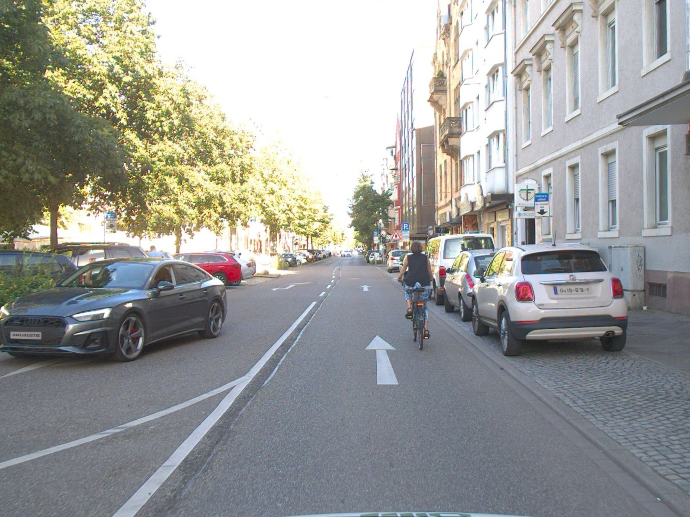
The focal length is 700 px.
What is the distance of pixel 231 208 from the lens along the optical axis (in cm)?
3814

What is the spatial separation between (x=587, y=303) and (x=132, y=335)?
20.9 feet

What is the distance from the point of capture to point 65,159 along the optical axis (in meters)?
17.7

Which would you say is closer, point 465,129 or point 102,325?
point 102,325

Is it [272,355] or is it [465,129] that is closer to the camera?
[272,355]

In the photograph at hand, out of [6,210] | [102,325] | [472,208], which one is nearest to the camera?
[102,325]

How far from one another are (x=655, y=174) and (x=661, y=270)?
2.18m

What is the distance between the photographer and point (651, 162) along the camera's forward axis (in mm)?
15469

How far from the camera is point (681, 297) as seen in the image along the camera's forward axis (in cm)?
1391

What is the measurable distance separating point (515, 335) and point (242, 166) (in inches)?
1248

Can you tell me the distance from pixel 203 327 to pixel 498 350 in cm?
503

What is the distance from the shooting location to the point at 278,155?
2498 inches

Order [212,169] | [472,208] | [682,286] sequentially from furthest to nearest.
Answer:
[212,169] → [472,208] → [682,286]

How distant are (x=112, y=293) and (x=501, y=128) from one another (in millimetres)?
23091

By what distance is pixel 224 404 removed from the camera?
7027mm

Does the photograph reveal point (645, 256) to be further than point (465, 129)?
No

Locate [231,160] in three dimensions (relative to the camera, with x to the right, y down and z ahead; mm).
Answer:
(-6240, -5122, 38667)

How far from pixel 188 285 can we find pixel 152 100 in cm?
1308

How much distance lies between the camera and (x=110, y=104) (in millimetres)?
21307

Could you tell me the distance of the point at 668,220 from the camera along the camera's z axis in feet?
48.6

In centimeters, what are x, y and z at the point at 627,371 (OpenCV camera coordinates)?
(344, 131, 834)

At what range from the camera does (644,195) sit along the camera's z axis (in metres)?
15.7

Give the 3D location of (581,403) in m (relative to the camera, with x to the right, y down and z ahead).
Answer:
(2.36, 1.38, 6.84)
